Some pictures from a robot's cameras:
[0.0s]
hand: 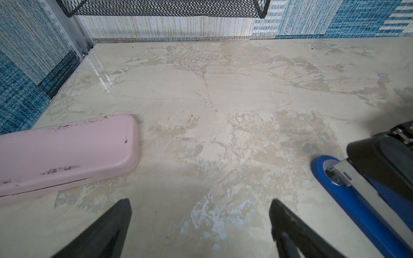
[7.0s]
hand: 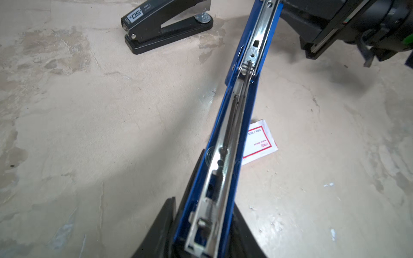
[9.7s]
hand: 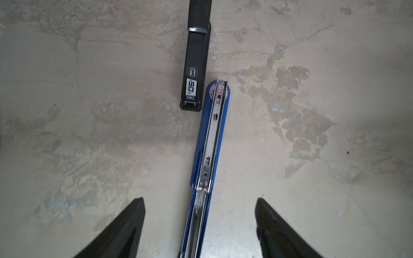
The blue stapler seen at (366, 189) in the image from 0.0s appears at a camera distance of 13.3 cm.
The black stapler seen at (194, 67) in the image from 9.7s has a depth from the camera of 18.5 cm.
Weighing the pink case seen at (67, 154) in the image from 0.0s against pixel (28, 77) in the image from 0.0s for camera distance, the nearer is the pink case seen at (67, 154) in the image from 0.0s.
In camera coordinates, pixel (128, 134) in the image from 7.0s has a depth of 16.2 cm.
